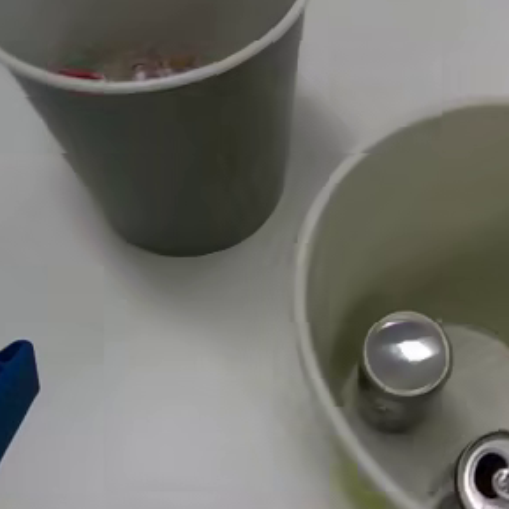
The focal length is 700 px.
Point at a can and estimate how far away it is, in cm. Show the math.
Position in the image: (398, 370)
Edges: (364, 349), (436, 393)
Apparent size = sqrt((436 - 364)^2 + (393 - 349)^2) = 84 px
Actual size: about 4.5 cm
Distance = focal length * actual size / apparent size = 700 * 4.5 / 84 = 37.5 cm
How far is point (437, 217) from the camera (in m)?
0.40
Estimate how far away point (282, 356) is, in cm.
49.4
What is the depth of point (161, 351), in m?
0.49
